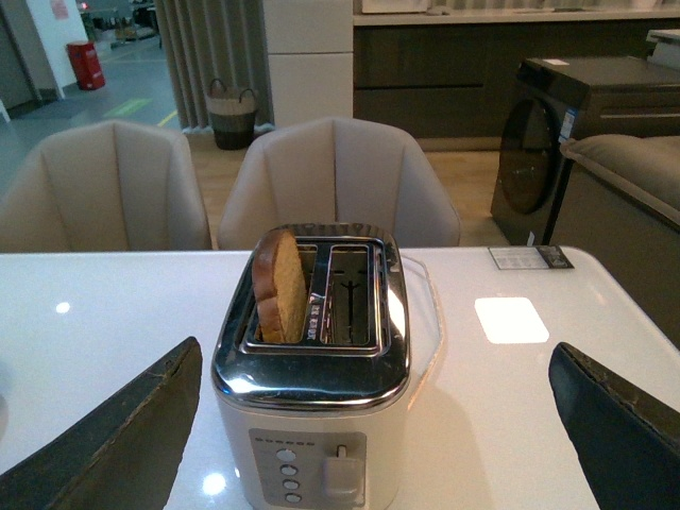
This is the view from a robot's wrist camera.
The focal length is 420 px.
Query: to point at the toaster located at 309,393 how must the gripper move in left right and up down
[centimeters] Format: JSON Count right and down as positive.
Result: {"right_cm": -3, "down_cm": 15}
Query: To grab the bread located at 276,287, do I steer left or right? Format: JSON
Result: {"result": "left"}
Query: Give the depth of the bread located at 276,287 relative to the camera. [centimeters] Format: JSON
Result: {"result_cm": 34}
